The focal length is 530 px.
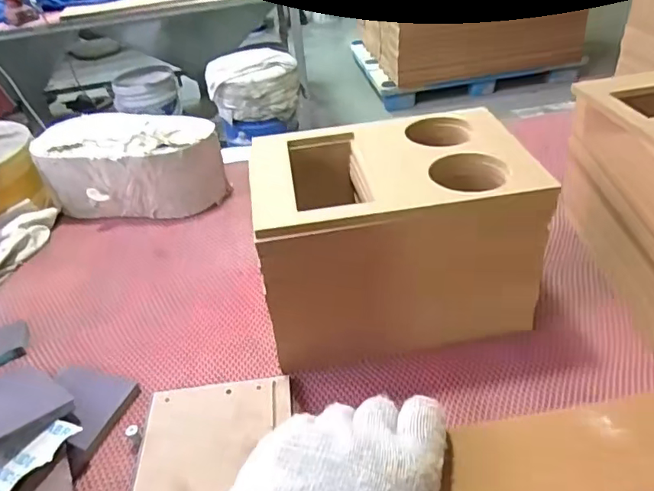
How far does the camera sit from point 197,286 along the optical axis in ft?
2.323

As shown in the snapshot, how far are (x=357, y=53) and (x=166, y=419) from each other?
8.409 feet

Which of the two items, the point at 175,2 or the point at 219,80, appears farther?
the point at 175,2

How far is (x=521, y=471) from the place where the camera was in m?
0.267

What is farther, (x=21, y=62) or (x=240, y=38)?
(x=240, y=38)

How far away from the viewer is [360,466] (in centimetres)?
23.9

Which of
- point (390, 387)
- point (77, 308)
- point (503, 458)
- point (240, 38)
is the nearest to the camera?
point (503, 458)

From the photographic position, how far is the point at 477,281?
21.54 inches

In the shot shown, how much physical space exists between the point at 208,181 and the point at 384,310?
40.8 cm

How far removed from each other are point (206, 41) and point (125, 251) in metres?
1.962

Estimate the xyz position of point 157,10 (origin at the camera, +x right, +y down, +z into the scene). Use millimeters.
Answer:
(-697, -968, 2197)

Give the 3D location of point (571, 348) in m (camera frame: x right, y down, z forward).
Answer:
(0.258, 0.109, 0.564)

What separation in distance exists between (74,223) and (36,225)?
5.5 cm

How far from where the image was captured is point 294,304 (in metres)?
0.520

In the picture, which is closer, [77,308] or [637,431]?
[637,431]

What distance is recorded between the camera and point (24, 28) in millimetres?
2019

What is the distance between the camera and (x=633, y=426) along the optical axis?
0.909 ft

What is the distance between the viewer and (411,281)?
541 mm

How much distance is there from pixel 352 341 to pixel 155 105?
205.0 cm

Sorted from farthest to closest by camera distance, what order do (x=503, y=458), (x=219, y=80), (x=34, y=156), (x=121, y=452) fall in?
(x=219, y=80) → (x=34, y=156) → (x=121, y=452) → (x=503, y=458)

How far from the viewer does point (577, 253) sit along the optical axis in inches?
26.97

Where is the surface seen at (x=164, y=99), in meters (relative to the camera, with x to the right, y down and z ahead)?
(-0.708, -0.638, 2.327)

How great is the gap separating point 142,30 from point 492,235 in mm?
2159
